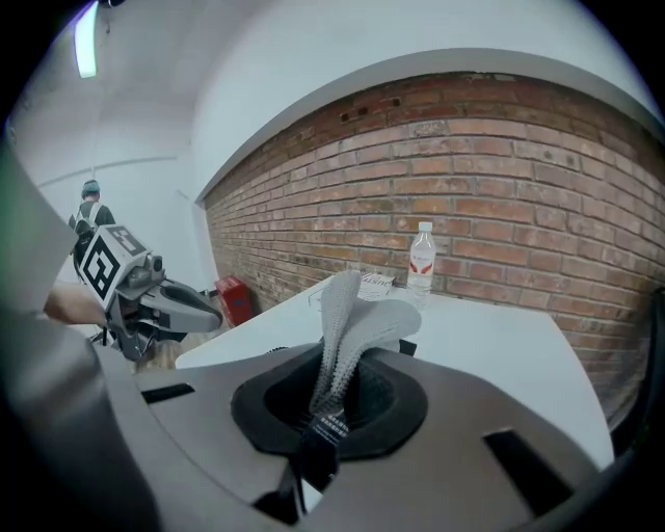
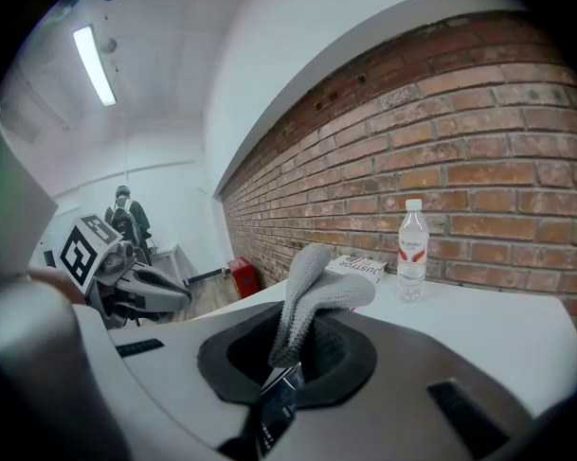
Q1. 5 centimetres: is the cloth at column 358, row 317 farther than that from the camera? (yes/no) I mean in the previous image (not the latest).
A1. Yes.

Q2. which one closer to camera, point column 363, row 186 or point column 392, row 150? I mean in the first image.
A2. Point column 392, row 150.

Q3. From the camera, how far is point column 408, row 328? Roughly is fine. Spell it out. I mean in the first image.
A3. Ten centimetres.

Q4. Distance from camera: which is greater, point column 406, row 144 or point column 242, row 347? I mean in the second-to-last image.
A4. Point column 406, row 144.

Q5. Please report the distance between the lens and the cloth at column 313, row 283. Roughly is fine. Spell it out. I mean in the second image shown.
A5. Ten centimetres.

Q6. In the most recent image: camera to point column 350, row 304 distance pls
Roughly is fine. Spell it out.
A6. Eight centimetres.

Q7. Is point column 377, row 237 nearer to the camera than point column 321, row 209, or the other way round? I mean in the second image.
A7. Point column 377, row 237.

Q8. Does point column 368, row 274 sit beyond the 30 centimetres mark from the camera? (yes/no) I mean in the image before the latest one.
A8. Yes.

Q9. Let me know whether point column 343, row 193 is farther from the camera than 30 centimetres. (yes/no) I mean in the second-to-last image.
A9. Yes.

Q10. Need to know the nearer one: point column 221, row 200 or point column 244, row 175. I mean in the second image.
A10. Point column 244, row 175.

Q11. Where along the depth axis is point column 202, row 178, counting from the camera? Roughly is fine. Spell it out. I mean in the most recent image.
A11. Two hundred twenty-nine centimetres.

